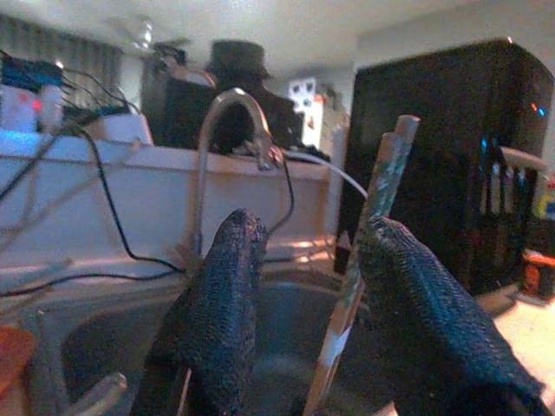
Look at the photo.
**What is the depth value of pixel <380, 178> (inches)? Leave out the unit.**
5.2

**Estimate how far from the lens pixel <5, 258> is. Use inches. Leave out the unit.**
19.4

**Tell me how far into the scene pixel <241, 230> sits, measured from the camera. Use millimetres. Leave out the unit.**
89

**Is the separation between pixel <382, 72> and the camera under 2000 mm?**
yes

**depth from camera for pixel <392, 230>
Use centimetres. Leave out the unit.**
8.9

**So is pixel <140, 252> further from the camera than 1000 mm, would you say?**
no

